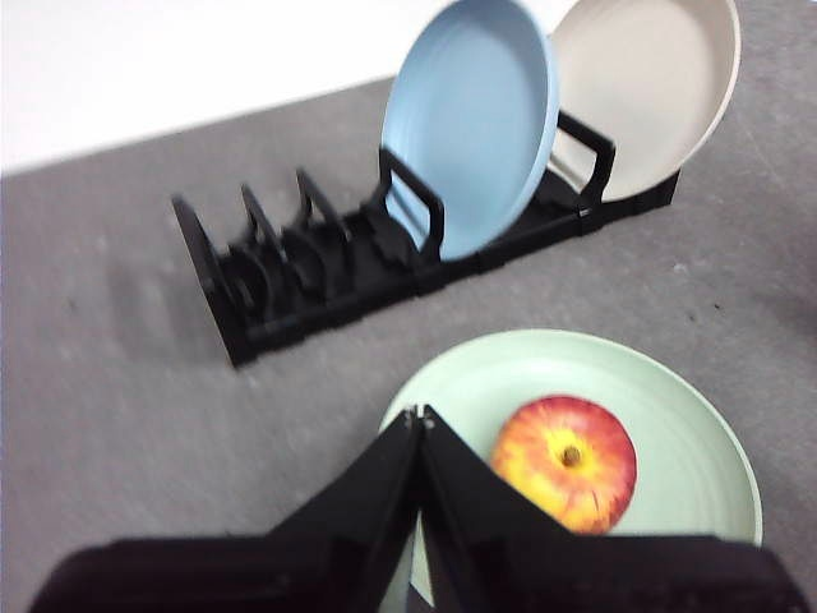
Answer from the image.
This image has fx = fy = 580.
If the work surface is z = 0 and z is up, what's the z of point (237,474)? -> approx. 0.0 in
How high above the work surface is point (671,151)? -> approx. 2.5 in
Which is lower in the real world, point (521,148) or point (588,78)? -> point (588,78)
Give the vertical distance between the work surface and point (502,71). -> approx. 5.2 in
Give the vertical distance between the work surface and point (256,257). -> approx. 0.9 in
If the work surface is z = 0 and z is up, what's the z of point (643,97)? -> approx. 3.1 in
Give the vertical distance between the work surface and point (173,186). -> approx. 0.0 in
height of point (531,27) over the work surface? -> approx. 6.6 in
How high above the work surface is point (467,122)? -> approx. 3.7 in
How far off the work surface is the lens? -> approx. 12.1 in
